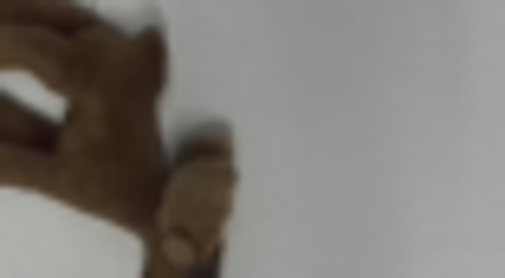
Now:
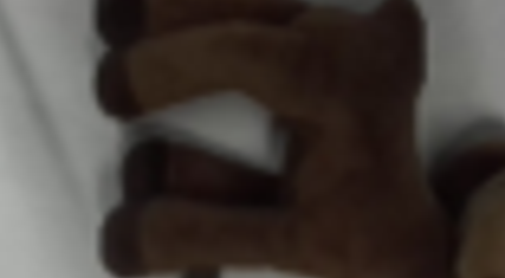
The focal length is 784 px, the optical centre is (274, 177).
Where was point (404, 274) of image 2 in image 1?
[124, 213]
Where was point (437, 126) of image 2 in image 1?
[179, 118]
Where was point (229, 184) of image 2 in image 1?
[25, 130]
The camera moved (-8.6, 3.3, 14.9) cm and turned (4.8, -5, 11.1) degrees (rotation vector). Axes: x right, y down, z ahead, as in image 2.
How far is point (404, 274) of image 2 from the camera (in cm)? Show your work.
Same point in image 1: (124, 213)
Lens distortion: small
With the camera's turn undone = (124, 213) rotated by (-4.8, 5, -11.1) degrees = (209, 300)
Parallax in x = 209 - 404 = -195 px
Pixels from centre = 209 - 274 = -65 px
Depth = (focal length * move right - pixels from centre * move ahead) / parallax = (784 * (-8.6) - (-65) * 14.9) / (-195) = (-6742.4 - (-968.5)) / (-195) = -5773.9 / (-195) = 29.6 cm
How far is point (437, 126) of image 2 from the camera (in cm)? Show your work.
Same point in image 1: (179, 118)
Lens distortion: small
With the camera's turn undone = (179, 118) rotated by (-4.8, 5, -11.1) degrees = (244, 196)
Parallax in x = 244 - 437 = -193 px
Pixels from centre = 244 - 274 = -30 px
Depth = (focal length * move right - pixels from centre * move ahead) / parallax = (784 * (-8.6) - (-30) * 14.9) / (-193) = (-6742.4 - (-447)) / (-193) = -6295.4 / (-193) = 32.6 cm
